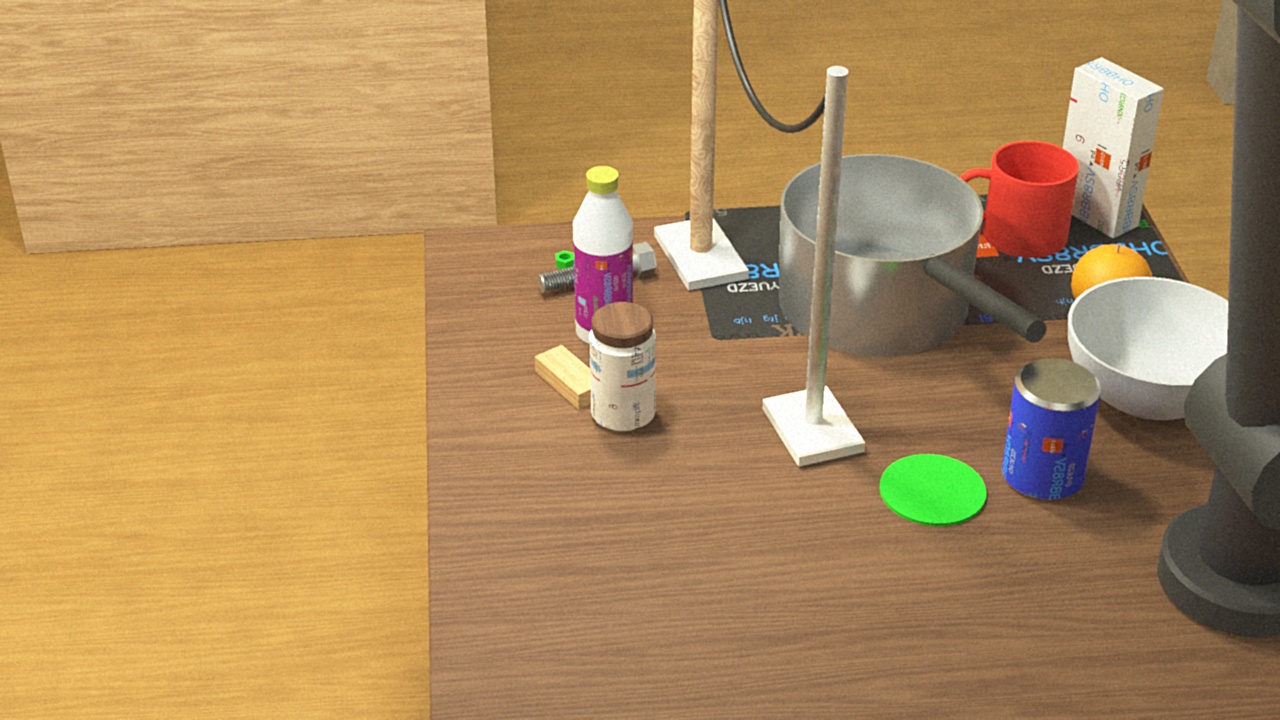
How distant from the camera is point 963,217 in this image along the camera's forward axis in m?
1.930

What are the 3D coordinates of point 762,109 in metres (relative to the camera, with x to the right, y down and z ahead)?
(0.112, -0.230, 1.739)

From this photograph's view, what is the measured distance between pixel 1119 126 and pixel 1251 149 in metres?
0.664

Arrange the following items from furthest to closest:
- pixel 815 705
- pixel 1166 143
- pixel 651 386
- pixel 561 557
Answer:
pixel 1166 143, pixel 651 386, pixel 561 557, pixel 815 705

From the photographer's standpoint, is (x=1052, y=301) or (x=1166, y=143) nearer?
(x=1052, y=301)

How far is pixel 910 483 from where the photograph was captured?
171.4 centimetres

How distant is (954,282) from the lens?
69.63 inches

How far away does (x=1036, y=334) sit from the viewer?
5.509 feet

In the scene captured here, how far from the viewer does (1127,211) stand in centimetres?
203.4

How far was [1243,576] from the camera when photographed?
156.0 centimetres

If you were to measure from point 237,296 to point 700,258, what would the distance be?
131.1 centimetres

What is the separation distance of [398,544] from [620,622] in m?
1.076

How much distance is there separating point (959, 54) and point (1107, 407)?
2.056m

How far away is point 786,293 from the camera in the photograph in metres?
1.908

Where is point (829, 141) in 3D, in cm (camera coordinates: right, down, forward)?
(15.8, -18.2, 158.3)

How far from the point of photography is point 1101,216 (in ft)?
6.708

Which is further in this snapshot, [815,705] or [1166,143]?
[1166,143]
